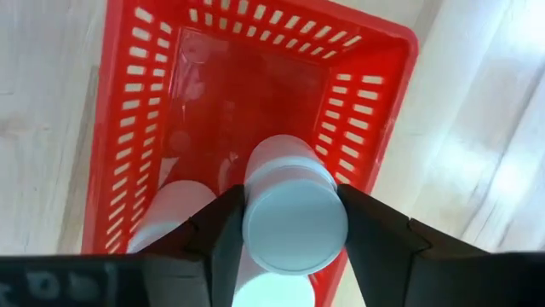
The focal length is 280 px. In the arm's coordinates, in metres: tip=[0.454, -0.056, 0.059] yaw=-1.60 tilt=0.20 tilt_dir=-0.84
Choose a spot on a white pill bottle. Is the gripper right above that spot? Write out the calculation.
White pill bottle: at (293, 223)
Spot straight below the gripper: (298, 199)
Gap right in the image: about -0.007 m
Gap up in the image: about 0.001 m
Image right, in the arm's axes = (cos(yaw), sin(yaw)) = (cos(-1.60), sin(-1.60)) = (-0.029, -1.000)
Image up, in the arm's axes = (-sin(yaw), cos(yaw)) = (1.000, -0.029)
Move = gap right * image right + gap up * image up = -0.007 * (-0.029, -1.000) + 0.001 * (1.000, -0.029) = (0.001, 0.007) m
New position = tip + move = (0.454, -0.056) + (0.001, 0.007) = (0.455, -0.049) m
Length of the move = sqrt(0.001^2 + 0.007^2) = 0.007 m
Lined up (within 0.02 m)? 0.007 < 0.02, so yes
